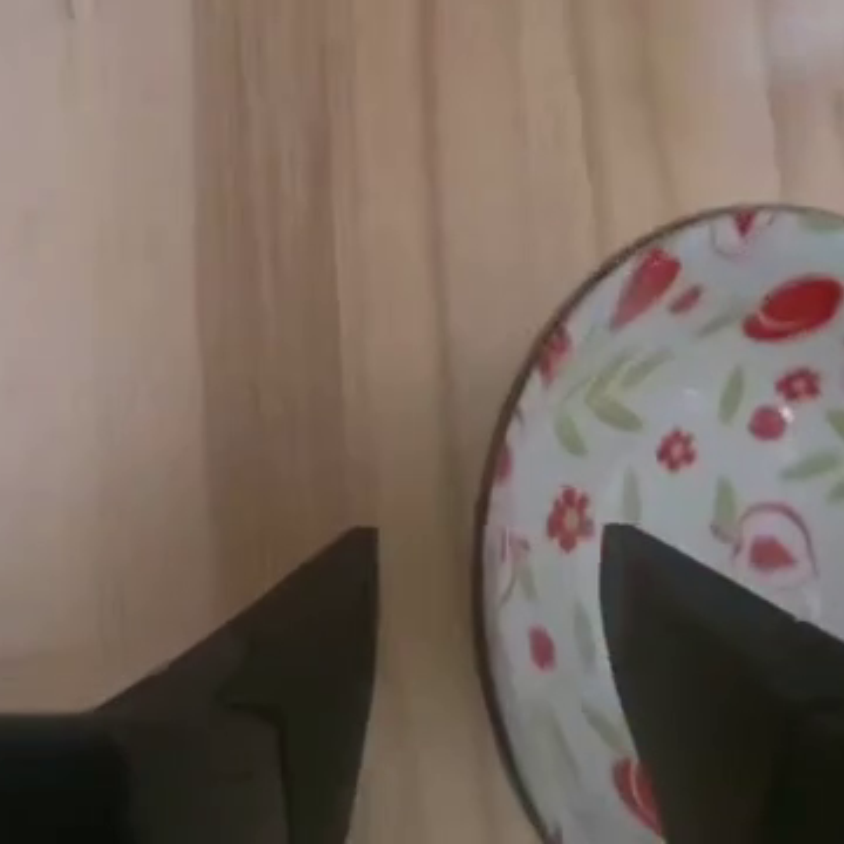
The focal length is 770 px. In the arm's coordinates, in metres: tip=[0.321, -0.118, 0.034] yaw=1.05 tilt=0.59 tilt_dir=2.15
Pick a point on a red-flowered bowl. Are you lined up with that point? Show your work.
Red-flowered bowl: at (802, 491)
Spot straight below the gripper: (404, 557)
Error right in the image ≈ 0.081 m
Error up in the image ≈ 0.014 m
Image right, in the arm's axes = (cos(yaw), sin(yaw)) = (cos(1.05), sin(1.05)) = (0.498, 0.867)
Image up, in the arm's axes = (-sin(yaw), cos(yaw)) = (-0.867, 0.498)
Move = error right × image right + error up × image up = 0.081 × (0.498, 0.867) + 0.014 × (-0.867, 0.498) = (0.028, 0.077) m
Goal = tip + move = (0.321, -0.118) + (0.028, 0.077) = (0.349, -0.041) m
Distance to move = √(0.028² + 0.077²) = 0.082 m
Lined up (within 0.02 m)? 0.082 ≥ 0.02, so no
